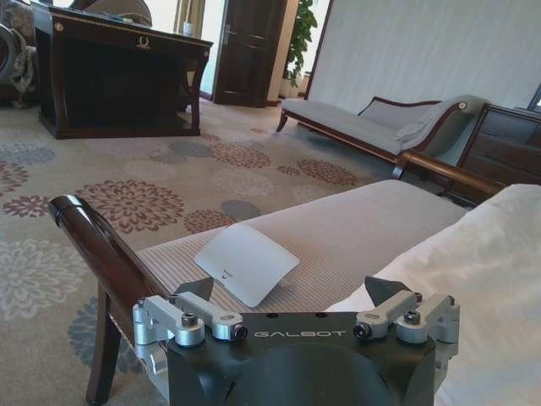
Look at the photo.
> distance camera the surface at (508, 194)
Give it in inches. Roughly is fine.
Approx. 46 in
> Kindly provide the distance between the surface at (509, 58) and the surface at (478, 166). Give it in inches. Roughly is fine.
Approx. 40 in
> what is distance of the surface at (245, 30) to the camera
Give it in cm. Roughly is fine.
Approx. 426 cm
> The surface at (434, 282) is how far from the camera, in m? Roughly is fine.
Approx. 0.51 m
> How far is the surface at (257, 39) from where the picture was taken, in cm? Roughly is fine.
Approx. 443 cm
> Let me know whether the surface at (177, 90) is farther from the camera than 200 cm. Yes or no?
Yes
